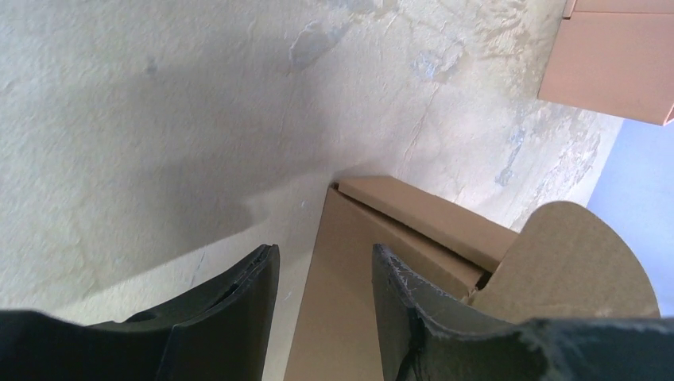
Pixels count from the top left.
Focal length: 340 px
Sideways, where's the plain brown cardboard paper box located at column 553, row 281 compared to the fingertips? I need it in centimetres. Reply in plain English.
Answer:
Roughly 7.5 cm to the right for the plain brown cardboard paper box located at column 553, row 281.
